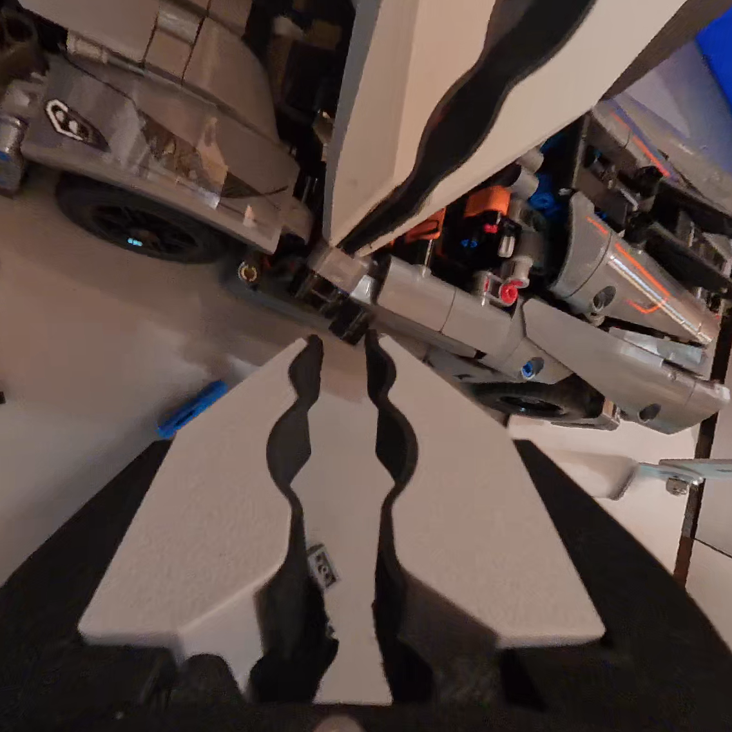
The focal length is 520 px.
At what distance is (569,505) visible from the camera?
82 mm

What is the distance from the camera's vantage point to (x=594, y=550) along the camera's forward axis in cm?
7.4

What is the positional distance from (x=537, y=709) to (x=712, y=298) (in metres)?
0.217

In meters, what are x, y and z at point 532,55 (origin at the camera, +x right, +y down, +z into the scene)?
(0.034, -0.063, 0.112)

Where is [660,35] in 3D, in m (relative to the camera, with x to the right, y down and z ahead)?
(0.062, -0.069, 0.117)

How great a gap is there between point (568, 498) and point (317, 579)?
4.77 inches

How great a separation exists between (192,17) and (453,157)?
0.063 m

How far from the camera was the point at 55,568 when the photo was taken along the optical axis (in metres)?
0.067

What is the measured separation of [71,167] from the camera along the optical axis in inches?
4.20

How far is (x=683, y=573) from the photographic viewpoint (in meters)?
0.331

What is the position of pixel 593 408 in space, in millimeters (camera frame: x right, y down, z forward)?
(95, 19, 221)

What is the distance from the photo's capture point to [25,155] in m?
0.106

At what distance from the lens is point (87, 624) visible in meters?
0.061

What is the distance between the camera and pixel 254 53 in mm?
134

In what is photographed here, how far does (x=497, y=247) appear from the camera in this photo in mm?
168
